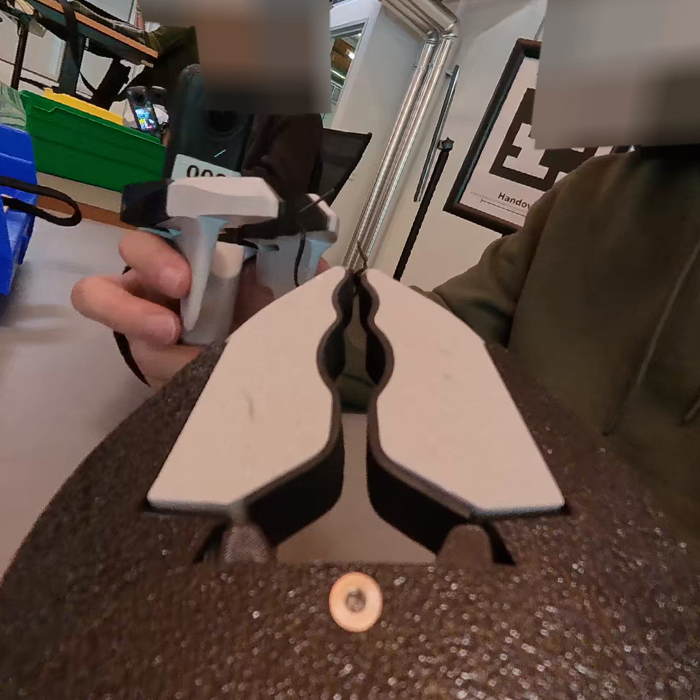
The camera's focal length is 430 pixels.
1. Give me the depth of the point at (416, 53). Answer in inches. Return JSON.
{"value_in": 149.5}
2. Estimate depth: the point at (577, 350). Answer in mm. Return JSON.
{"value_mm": 371}
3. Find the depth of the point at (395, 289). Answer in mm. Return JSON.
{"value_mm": 112}
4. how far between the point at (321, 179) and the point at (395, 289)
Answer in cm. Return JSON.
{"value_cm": 130.9}
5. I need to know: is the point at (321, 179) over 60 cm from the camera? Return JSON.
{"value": true}
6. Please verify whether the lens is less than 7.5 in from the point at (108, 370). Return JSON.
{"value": false}
